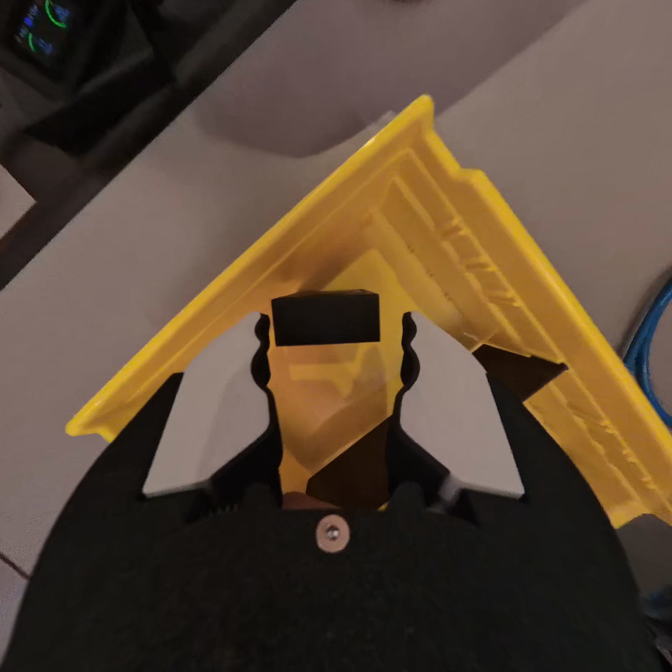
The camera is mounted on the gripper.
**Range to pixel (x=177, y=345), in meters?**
~0.141 meters

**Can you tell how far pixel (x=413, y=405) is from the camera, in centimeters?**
~7.8 centimeters

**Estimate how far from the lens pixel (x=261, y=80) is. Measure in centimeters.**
~19.5 centimeters

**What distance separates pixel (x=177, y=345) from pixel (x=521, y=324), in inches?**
~7.2 inches

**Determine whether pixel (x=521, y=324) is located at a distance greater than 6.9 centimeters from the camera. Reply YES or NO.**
YES

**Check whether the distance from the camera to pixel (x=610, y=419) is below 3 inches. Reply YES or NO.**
NO

